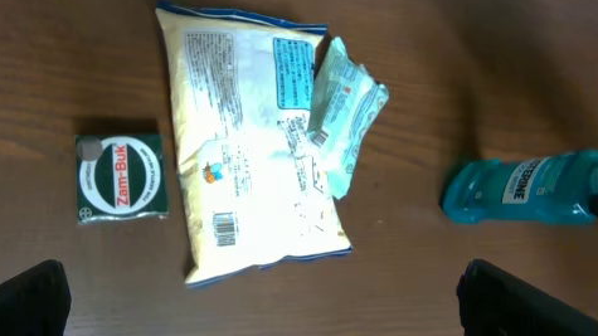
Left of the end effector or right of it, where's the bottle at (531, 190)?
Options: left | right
right
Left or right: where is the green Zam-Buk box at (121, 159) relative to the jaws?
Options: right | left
left
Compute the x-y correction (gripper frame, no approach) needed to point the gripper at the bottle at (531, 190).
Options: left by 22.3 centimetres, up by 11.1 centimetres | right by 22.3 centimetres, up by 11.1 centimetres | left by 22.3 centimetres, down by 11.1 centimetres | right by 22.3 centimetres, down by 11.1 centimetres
right by 22.3 centimetres, down by 11.1 centimetres
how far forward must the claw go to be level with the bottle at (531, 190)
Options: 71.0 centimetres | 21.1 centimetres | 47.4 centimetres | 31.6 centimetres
21.1 centimetres
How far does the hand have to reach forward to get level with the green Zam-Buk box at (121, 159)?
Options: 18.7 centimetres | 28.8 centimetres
18.7 centimetres
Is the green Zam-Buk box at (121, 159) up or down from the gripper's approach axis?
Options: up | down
down
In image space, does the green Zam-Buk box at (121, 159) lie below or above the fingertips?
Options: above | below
above
